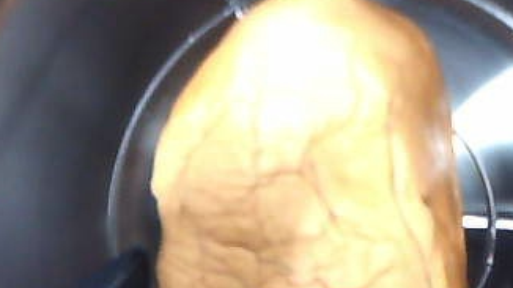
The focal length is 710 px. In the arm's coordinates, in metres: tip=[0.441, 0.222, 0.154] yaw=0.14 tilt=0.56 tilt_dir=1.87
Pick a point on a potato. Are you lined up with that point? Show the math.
Potato: pixel (306, 184)
Where the gripper would land: (336, 270)
Error right in the picture: about -0.003 m
Error up in the picture: about 0.014 m
Picture right, in the arm's axes = (cos(yaw), sin(yaw)) = (cos(0.14), sin(0.14)) = (0.990, 0.140)
Picture up, in the arm's axes = (-sin(yaw), cos(yaw)) = (-0.140, 0.990)
Move = error right * picture right + error up * picture up = -0.003 * (0.990, 0.140) + 0.014 * (-0.140, 0.990) = (-0.005, 0.013) m
New position = tip + move = (0.441, 0.222) + (-0.005, 0.013) = (0.436, 0.235) m
Distance to move = sqrt((-0.005)^2 + 0.013^2) = 0.014 m
Lined up (within 0.02 m)? 0.014 < 0.02, so yes
